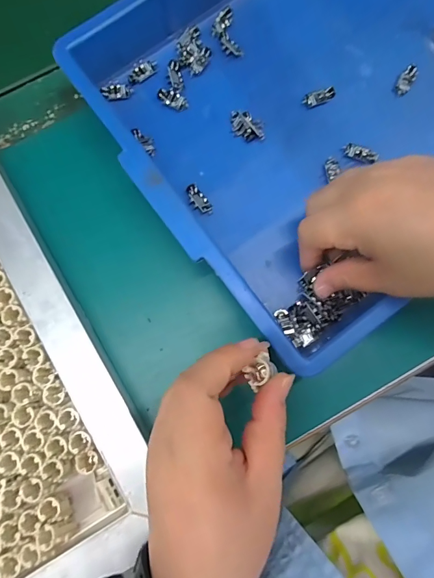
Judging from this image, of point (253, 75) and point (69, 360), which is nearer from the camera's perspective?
point (69, 360)

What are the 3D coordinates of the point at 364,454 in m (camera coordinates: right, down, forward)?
(0.114, 0.128, 0.295)

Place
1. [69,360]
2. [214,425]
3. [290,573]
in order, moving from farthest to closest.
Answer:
[69,360], [290,573], [214,425]

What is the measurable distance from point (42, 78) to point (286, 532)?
39.0 centimetres

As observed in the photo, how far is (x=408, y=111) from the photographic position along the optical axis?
0.297 metres

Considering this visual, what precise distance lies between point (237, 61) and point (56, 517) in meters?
0.356

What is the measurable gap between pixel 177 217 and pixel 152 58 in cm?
15.8

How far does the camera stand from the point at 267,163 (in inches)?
11.58

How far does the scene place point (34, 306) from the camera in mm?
265

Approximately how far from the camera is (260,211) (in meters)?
0.289

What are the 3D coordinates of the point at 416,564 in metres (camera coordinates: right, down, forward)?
(0.098, 0.136, 0.189)

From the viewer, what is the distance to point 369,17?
322 millimetres

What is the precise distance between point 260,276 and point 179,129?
0.440ft

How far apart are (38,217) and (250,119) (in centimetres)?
17.7

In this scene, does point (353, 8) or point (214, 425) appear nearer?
point (214, 425)

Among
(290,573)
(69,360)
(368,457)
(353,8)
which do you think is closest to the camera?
(290,573)

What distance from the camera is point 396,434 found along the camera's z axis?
0.989 feet

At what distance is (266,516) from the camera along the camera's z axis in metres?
0.183

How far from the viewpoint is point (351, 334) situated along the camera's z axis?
231 millimetres

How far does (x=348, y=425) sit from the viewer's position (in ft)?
1.040

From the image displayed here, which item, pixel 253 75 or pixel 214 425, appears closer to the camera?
pixel 214 425

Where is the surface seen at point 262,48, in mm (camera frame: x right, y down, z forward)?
(37, -197, 313)

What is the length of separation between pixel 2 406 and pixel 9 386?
0.045 ft
